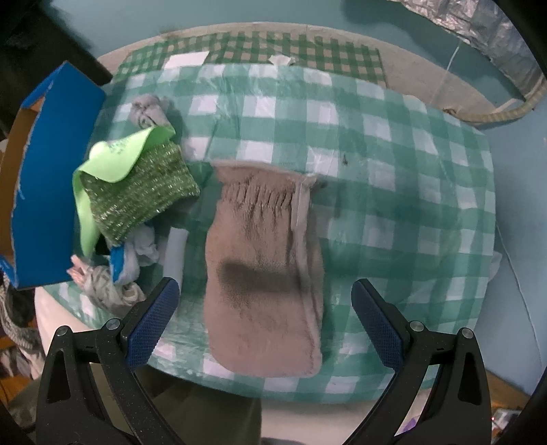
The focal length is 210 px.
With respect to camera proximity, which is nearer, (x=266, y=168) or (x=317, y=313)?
(x=266, y=168)

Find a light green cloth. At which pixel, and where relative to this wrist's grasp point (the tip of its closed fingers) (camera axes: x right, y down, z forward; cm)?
[118,161], offset (-13.5, -9.2, 2.5)

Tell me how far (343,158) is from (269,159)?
7.7cm

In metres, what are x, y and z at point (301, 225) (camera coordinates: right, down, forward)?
(0.026, 0.003, 0.149)

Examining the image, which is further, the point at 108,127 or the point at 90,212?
the point at 108,127

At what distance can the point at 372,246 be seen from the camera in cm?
19.5

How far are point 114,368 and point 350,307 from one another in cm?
20.8

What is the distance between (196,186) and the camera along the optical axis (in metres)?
0.20

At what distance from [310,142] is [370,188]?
79 millimetres

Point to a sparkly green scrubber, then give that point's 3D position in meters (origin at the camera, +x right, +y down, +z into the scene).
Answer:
(144, 193), at (-0.110, -0.025, 0.169)

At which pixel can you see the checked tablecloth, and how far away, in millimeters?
(393,178), 197 millimeters

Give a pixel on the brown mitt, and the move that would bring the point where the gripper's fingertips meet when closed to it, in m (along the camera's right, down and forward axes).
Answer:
(265, 274), offset (-0.001, 0.003, 0.025)

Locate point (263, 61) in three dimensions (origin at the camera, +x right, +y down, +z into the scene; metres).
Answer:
(-0.005, -0.546, 0.573)

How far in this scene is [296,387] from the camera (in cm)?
18.8

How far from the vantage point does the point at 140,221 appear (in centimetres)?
16.8

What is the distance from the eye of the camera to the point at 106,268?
0.567ft

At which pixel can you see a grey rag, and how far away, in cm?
(109, 289), 16.4 cm

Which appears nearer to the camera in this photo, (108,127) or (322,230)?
(322,230)

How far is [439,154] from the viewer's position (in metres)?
0.19

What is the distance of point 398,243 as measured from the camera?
19.2 centimetres

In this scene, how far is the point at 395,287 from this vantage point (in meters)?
0.19

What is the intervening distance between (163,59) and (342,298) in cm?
102.0
